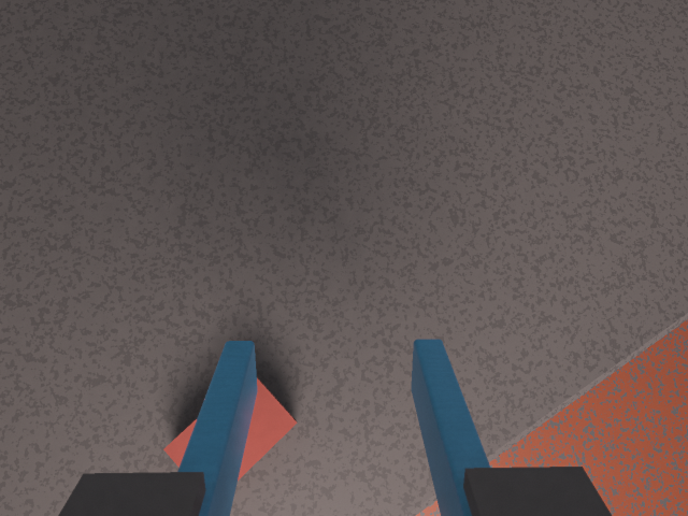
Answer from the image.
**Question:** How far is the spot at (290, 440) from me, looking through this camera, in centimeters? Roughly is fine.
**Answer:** 14 centimeters

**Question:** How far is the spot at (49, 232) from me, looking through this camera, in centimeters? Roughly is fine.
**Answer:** 15 centimeters

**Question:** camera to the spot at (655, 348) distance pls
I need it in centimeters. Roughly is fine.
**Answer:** 94 centimeters

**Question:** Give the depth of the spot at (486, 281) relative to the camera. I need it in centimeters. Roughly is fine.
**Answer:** 15 centimeters

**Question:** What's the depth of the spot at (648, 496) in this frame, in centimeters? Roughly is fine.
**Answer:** 88 centimeters

